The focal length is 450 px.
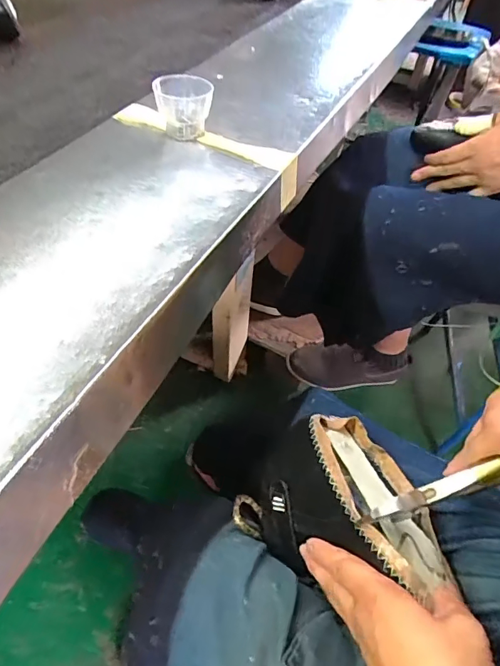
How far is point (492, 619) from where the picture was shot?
0.348m

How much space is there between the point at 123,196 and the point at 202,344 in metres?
0.643

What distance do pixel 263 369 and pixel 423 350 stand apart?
0.444 metres

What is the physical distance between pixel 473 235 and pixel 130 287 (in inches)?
18.86

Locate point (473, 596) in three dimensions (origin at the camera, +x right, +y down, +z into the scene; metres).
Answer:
(0.183, 0.215, 0.364)

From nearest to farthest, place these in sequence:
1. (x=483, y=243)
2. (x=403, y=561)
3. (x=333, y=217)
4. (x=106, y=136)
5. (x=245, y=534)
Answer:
(x=403, y=561)
(x=245, y=534)
(x=106, y=136)
(x=483, y=243)
(x=333, y=217)

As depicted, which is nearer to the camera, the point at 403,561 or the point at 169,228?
the point at 403,561

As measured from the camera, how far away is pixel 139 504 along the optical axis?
25.39 inches

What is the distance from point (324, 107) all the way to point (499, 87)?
759mm

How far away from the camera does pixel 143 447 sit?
96.2cm

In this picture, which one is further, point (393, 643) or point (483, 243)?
point (483, 243)

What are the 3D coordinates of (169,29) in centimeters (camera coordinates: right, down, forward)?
(-14.5, -54.8, 80.4)

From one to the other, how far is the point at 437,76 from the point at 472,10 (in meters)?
0.404

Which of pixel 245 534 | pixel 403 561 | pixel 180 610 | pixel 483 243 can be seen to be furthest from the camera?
pixel 483 243

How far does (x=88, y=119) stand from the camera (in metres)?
0.605

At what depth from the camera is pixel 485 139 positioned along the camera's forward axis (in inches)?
23.37

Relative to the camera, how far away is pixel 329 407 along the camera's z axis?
1.656ft

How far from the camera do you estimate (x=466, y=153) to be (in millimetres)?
622

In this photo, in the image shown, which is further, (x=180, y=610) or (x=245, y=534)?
(x=245, y=534)

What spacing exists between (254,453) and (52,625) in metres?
0.489

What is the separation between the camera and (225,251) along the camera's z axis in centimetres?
41.8

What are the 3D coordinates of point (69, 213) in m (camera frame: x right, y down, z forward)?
(-0.164, -0.108, 0.404)

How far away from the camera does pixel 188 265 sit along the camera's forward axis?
378mm
